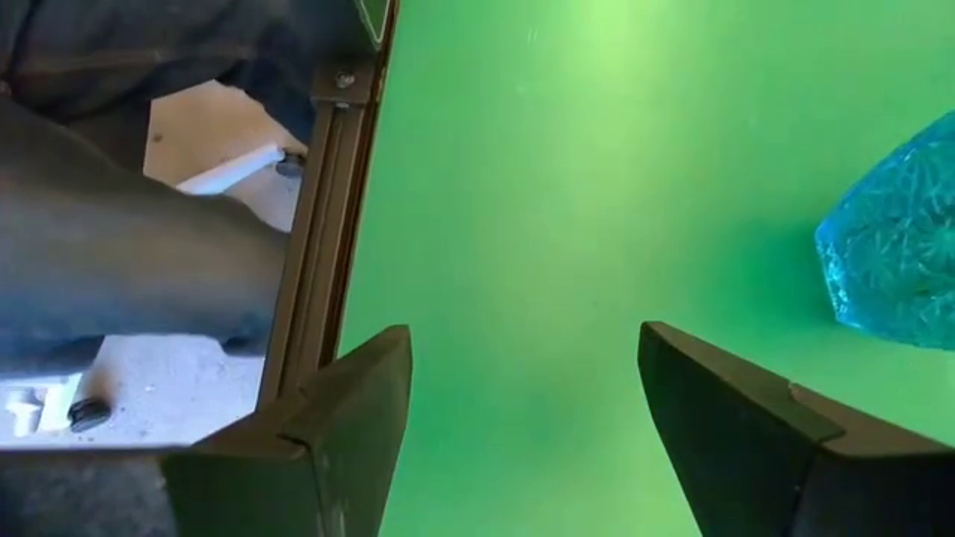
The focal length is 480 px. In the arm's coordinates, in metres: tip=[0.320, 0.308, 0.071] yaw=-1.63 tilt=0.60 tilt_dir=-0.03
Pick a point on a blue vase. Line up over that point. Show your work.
Blue vase: at (887, 231)
Going straight down, the gripper lands at: (508, 362)
Gap right in the picture: about 0.117 m
Gap up in the picture: about 0.038 m
Picture right, in the arm's axes = (cos(yaw), sin(yaw)) = (cos(-1.63), sin(-1.63)) = (-0.059, -0.998)
Picture up, in the arm's axes = (-sin(yaw), cos(yaw)) = (0.998, -0.059)
Move = gap right * picture right + gap up * picture up = 0.117 * (-0.059, -0.998) + 0.038 * (0.998, -0.059) = (0.031, -0.119) m
Target = tip + move = (0.320, 0.308) + (0.031, -0.119) = (0.351, 0.189) m
Distance to move = sqrt(0.031^2 + (-0.119)^2) = 0.123 m
Lined up before moving (within 0.02 m)? 0.123 >= 0.02, so no
